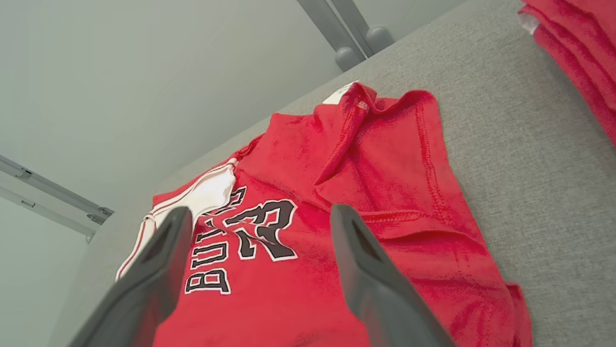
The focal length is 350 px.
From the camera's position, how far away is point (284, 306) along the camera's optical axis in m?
0.270

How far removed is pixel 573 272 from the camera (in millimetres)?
194

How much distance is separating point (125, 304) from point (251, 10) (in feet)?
2.161

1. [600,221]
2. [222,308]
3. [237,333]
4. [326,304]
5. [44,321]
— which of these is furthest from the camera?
[44,321]

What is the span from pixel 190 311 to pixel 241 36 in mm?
530

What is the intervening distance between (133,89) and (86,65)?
10.9cm

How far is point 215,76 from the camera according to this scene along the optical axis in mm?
742

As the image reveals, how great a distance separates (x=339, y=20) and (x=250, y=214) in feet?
1.506

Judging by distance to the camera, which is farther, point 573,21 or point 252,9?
point 252,9

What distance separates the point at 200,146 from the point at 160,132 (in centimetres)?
10.8

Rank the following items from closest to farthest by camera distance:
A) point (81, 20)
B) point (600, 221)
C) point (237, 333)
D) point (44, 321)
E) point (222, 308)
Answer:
point (600, 221)
point (237, 333)
point (222, 308)
point (81, 20)
point (44, 321)

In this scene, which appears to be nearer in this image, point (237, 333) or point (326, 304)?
point (326, 304)

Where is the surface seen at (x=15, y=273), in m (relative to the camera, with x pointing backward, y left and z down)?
(-0.809, 0.784, 0.269)

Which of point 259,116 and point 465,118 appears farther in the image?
point 259,116

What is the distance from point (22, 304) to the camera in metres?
0.797

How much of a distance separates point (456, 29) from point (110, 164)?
3.098 ft

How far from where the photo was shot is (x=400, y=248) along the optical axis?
0.760 feet

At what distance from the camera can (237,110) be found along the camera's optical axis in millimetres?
815

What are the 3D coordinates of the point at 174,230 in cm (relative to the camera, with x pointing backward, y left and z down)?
(-9.1, 3.6, 1.6)

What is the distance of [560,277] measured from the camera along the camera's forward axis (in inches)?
7.71

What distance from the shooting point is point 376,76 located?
387 millimetres

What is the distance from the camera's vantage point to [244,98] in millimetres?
786

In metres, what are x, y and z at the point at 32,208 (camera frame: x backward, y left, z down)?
(-0.914, 0.813, 0.102)
